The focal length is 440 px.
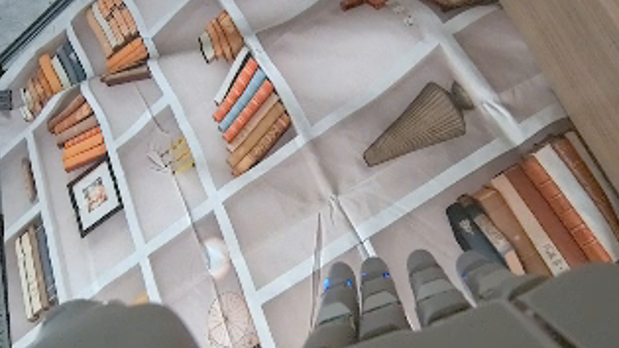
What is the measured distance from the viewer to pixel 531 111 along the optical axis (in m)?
0.48

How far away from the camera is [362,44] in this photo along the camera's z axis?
1.930 ft

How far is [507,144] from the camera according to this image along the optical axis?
471mm

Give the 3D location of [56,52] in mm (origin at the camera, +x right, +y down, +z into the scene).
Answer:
(-504, -217, 918)

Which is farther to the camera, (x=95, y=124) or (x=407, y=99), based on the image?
(x=95, y=124)

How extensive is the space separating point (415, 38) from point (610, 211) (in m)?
0.28

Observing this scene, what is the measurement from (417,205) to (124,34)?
64.2 cm

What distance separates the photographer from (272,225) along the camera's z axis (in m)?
0.56

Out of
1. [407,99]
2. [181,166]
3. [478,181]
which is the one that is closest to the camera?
[478,181]

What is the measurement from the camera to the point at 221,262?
1.886ft

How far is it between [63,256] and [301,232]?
43.1 centimetres

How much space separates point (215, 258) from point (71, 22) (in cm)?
62.5

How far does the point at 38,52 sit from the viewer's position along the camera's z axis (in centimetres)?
94.6

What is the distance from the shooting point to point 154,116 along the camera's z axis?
72.0cm

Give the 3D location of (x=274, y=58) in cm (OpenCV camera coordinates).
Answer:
(-4.9, -14.7, 64.2)

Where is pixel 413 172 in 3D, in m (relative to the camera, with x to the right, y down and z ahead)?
(0.121, 0.000, 0.504)

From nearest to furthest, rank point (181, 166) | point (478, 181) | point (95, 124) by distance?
1. point (478, 181)
2. point (181, 166)
3. point (95, 124)

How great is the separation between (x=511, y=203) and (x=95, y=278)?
0.59 metres

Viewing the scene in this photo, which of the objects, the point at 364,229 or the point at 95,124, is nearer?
the point at 364,229

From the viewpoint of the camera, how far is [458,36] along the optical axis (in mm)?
534

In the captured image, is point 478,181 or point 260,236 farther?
point 260,236

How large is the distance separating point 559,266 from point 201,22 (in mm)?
627

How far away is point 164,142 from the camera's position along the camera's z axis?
69.6 centimetres
